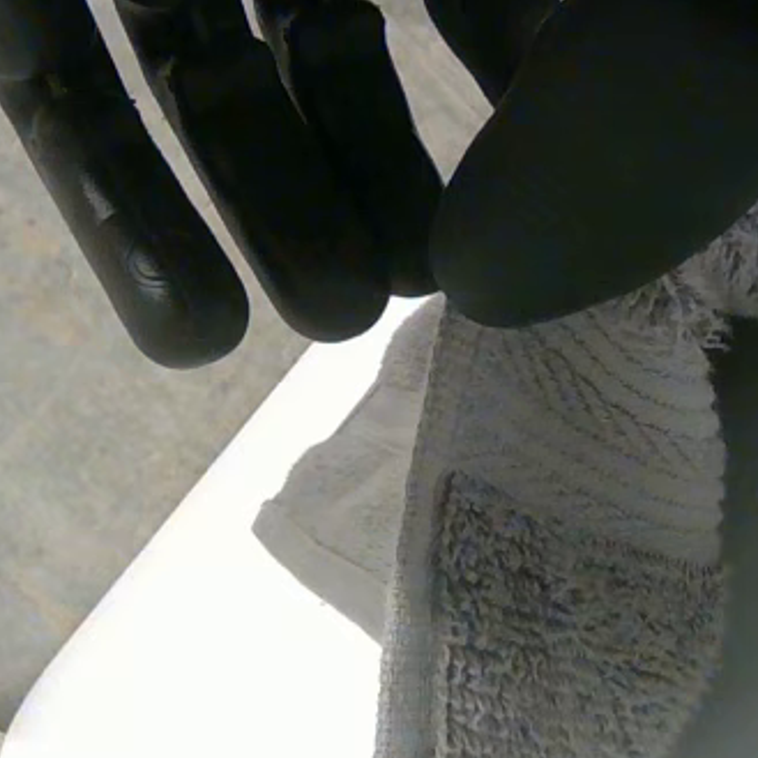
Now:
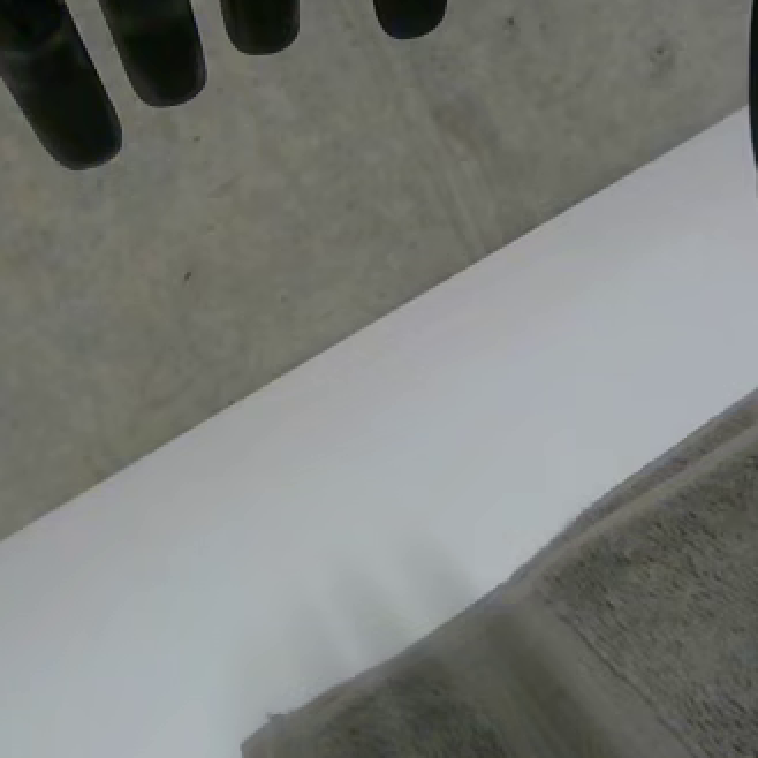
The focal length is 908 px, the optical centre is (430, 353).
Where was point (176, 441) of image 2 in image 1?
[256, 413]
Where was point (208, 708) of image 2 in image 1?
[343, 628]
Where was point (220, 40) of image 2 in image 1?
hidden
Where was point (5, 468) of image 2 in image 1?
[111, 493]
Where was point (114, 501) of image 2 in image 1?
[217, 487]
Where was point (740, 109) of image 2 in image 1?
out of view
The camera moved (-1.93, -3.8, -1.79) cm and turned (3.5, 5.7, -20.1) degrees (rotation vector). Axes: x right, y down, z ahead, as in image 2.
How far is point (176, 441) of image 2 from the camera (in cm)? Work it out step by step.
In image 1: (256, 413)
Lens distortion: small
Without the rotation = (256, 413) rotated by (-3.5, -5.7, 20.1) degrees = (141, 389)
Disparity in y = 389 - 441 = -52 px
Pixels from centre = 389 - 353 = 36 px
Depth = (focal length × move down - pixels from centre × move ahead) / disparity = (908 × (-3.8) - 36 × (-1.79)) / (-52) = (-3450.4 - (-64.44)) / (-52) = -3385.96 / (-52) = 65.1 cm
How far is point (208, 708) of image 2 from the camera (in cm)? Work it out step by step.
In image 1: (343, 628)
Lens distortion: small
Without the rotation = (343, 628) rotated by (-3.5, -5.7, 20.1) degrees = (146, 630)
Disparity in y = 630 - 708 = -78 px
Pixels from centre = 630 - 353 = 277 px
Depth = (focal length × move down - pixels from centre × move ahead) / disparity = (908 × (-3.8) - 277 × (-1.79)) / (-78) = (-3450.4 - (-495.83)) / (-78) = -2954.57 / (-78) = 37.9 cm
